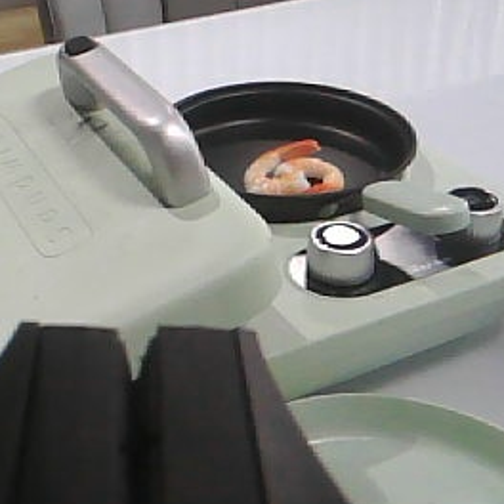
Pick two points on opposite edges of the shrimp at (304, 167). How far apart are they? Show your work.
Real span ≈ 5.3 cm
Edge pixels: (249, 167), (335, 167)
Span in the image = 335 - 249 = 86 px
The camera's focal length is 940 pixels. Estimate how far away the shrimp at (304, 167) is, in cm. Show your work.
Depth = focal length · real span / span in the image = 940 · 5.3 / 86 = 57.9 cm
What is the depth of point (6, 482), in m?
0.081
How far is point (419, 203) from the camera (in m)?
0.467
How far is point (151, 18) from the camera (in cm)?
149.0
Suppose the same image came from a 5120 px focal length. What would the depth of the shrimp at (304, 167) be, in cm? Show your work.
Depth = focal length · real span / span in the image = 5120 · 5.3 / 86 = 315.5 cm
